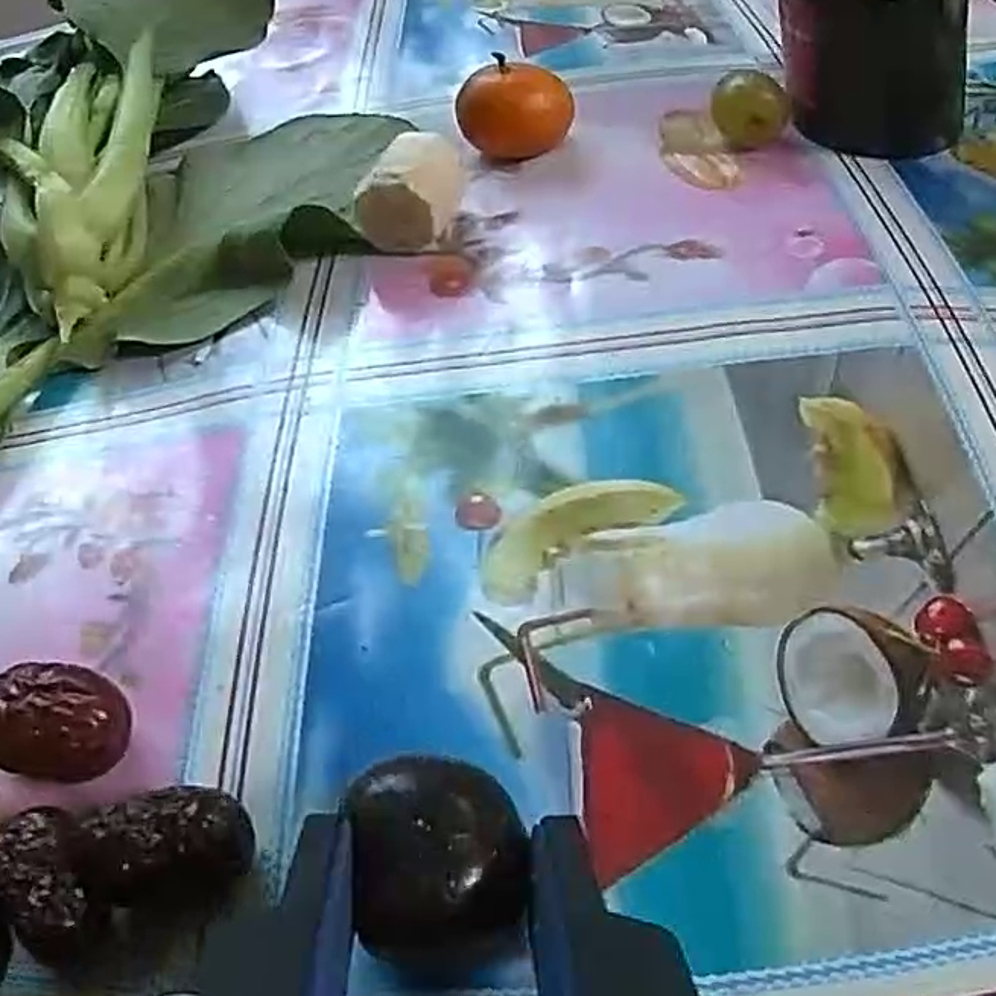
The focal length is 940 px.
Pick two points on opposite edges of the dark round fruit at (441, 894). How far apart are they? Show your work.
Real span ≈ 2.8 cm
Edges: (429, 754), (448, 973)
Span in the image = sqrt((448 - 429)^2 + (973 - 754)^2) = 220 px
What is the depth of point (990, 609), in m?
0.131
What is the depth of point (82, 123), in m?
0.236
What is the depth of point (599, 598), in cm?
15.0
